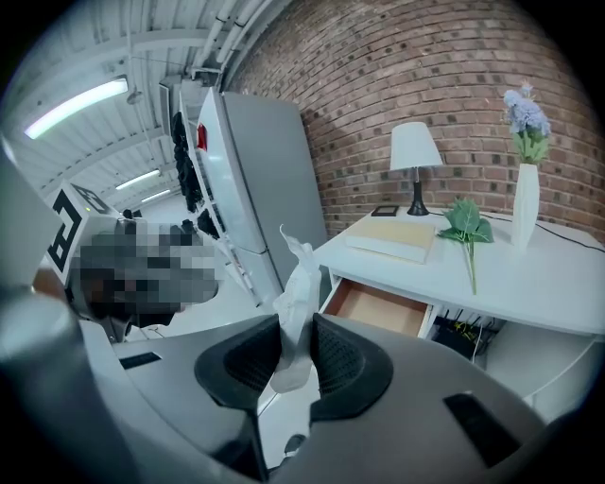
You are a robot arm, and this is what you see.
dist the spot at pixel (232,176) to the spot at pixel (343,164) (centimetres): 64
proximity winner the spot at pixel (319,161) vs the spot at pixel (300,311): spot at pixel (300,311)
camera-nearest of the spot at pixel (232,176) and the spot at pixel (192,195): spot at pixel (232,176)
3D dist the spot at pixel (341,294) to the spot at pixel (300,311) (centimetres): 45
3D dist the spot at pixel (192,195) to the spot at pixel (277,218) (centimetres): 120
